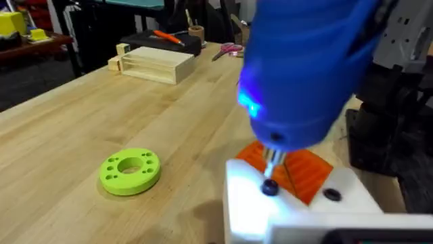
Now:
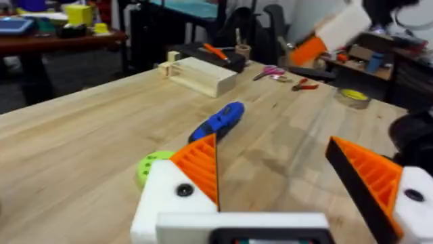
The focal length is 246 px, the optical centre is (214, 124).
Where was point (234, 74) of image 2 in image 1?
[191, 57]
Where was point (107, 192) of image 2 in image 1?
[67, 209]
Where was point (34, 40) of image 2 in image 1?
out of view
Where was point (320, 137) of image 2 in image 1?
hidden
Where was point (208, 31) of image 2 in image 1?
[159, 21]
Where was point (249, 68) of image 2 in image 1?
[206, 49]
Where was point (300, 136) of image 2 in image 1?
hidden
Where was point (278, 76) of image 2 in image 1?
[237, 53]
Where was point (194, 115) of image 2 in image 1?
[155, 106]
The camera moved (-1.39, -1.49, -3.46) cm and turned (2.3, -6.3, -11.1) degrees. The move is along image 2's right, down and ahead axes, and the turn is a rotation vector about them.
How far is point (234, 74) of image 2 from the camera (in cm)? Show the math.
In image 1: (191, 57)
Lens distortion: small
With the camera's turn undone = (191, 57) rotated by (-2.3, 6.3, 11.1) degrees = (230, 67)
Disparity in y = 67 - 74 = -7 px, too small to triangulate
Depth by eye ~ 75.6 cm
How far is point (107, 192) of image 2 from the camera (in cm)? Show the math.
In image 1: (67, 209)
Lens distortion: small
With the camera's turn undone = (67, 209) rotated by (-2.3, 6.3, 11.1) degrees = (86, 189)
Disparity in x = 86 - 107 = -21 px
Pixels from centre = 86 - 214 = -128 px
Depth = (focal length * move right - pixels from centre * move ahead) / disparity = (246 * (-1.39) - (-128) * (-3.46)) / (-21) = (-341.94 - 442.88) / (-21) = -784.82 / (-21) = 37.4 cm
